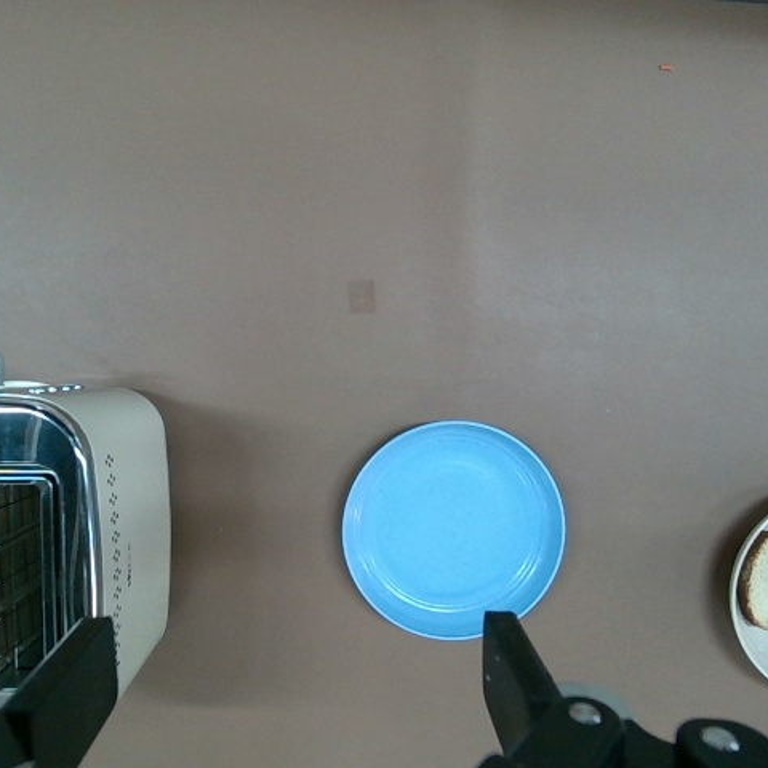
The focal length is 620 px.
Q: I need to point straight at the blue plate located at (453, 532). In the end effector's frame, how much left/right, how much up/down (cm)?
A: Aligning the claw with the blue plate located at (453, 532) in the gripper frame takes 11.1 centimetres right and 10.3 centimetres down.
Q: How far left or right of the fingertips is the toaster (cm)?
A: The left/right displacement of the toaster relative to the tool tip is 17.4 centimetres left.
